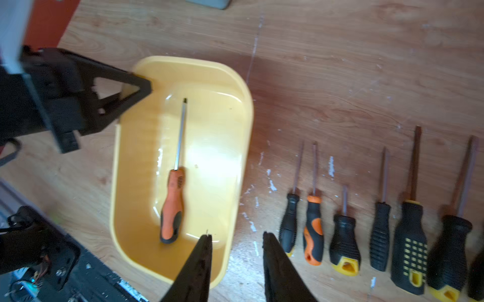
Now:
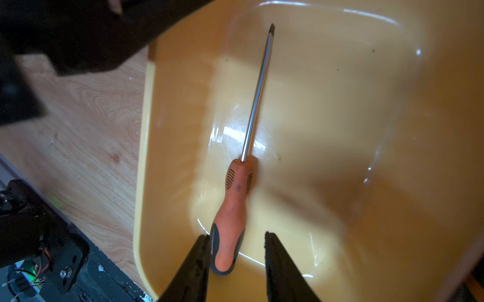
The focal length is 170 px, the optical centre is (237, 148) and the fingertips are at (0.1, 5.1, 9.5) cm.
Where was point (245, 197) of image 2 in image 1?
[179, 191]
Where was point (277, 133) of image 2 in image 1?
[194, 152]
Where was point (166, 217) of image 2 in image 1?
[131, 208]
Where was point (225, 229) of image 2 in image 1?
[167, 211]
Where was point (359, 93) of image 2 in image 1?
[228, 129]
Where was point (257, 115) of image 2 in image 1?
[182, 143]
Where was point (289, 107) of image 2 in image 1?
[198, 138]
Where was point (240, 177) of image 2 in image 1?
[173, 178]
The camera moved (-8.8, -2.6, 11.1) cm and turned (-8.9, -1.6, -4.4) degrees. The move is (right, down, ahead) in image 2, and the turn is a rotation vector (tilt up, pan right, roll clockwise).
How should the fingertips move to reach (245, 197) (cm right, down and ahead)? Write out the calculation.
Match in image 1: (179, 191)
Lens distortion: small
Without the rotation = (179, 191) rotated by (8.9, 1.6, 4.4) degrees = (184, 159)
Parallax in x = 184 - 245 = -61 px
Pixels from centre = 184 - 237 = -53 px
Depth = (focal length · move right - pixels from centre · move ahead) / parallax = (170 · (-8.8) - (-53) · 11.1) / (-61) = (-1496 - (-588.3)) / (-61) = -907.7 / (-61) = 14.9 cm
Right of the camera ≈ 0.7 cm
Down from the camera ≈ 4.1 cm
Offset = (right, down, depth) - fingertips = (0.7, 4.1, 14.9) - (0.1, 5.1, 9.5) = (0.6, -1.0, 5.4) cm
Would closing now pinch that exact spot? no
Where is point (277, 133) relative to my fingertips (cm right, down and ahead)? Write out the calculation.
Match in image 1: (194, 152)
Lens distortion: small
Without the rotation = (194, 152) rotated by (8.9, 1.6, 4.4) degrees = (199, 122)
Parallax in x = 199 - 277 = -78 px
Pixels from centre = 199 - 237 = -38 px
Depth = (focal length · move right - pixels from centre · move ahead) / parallax = (170 · (-8.8) - (-38) · 11.1) / (-78) = (-1496 - (-421.8)) / (-78) = -1074.2 / (-78) = 13.8 cm
Right of the camera = (x - centre x) · depth / focal length = (277 - 237) · 13.8 / 170 = 3.2 cm
Down from the camera = (y - centre y) · depth / focal length = (133 - 148) · 13.8 / 170 = -1.2 cm
Offset = (right, down, depth) - fingertips = (3.2, -1.2, 13.8) - (0.1, 5.1, 9.5) = (3.1, -6.3, 4.3) cm
Would closing now pinch that exact spot? no
